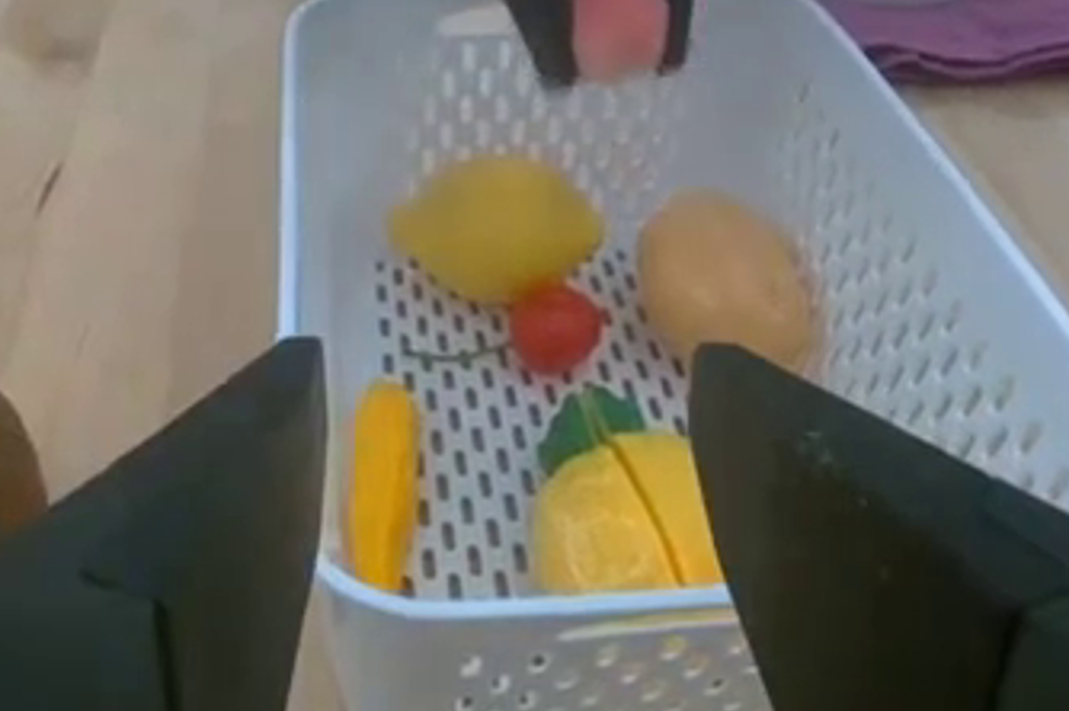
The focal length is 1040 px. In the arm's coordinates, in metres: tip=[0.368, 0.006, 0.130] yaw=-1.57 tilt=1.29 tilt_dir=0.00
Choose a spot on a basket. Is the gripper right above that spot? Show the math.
Basket: pixel (510, 680)
Going straight down, the gripper lands: below the picture
Offset right in the picture ≈ 0.008 m
Offset up in the picture ≈ 0.019 m
Picture right, in the arm's axes = (cos(yaw), sin(yaw)) = (cos(-1.57), sin(-1.57)) = (0.001, -1.000)
Picture up, in the arm's axes = (-sin(yaw), cos(yaw)) = (1.000, 0.001)
Move = offset right × picture right + offset up × picture up = 0.008 × (0.001, -1.000) + 0.019 × (1.000, 0.001) = (0.019, -0.008) m
Goal = tip + move = (0.368, 0.006) + (0.019, -0.008) = (0.387, -0.002) m
Distance to move = √(0.019² + (-0.008)²) = 0.021 m
Lined up (within 0.02 m)? 0.021 ≥ 0.02, so no
